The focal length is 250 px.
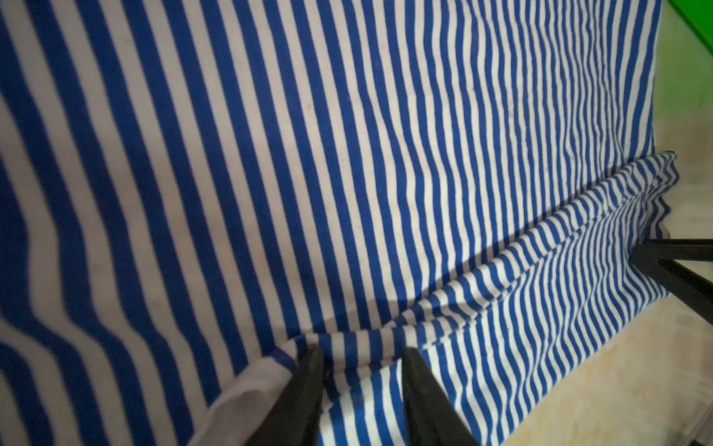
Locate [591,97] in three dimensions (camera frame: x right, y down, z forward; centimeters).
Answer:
(15.7, -7.8, 17.0)

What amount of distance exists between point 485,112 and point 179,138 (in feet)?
0.443

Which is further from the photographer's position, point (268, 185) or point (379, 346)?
point (379, 346)

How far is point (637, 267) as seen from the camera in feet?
0.674

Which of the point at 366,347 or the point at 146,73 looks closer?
the point at 146,73

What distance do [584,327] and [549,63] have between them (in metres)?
0.175

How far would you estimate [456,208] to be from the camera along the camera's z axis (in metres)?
0.128

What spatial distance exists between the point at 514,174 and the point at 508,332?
87mm

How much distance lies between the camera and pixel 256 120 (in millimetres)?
84

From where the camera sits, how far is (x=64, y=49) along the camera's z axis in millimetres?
63

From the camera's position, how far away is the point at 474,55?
122 millimetres

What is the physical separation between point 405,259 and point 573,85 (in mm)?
158

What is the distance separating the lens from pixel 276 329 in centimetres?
9.3

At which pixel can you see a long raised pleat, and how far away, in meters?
[540, 235], 0.152 meters

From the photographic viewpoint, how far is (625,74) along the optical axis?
18.5 centimetres

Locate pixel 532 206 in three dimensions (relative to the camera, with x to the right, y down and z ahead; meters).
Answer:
(0.104, -0.008, 0.152)

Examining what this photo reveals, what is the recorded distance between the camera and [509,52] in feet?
0.436
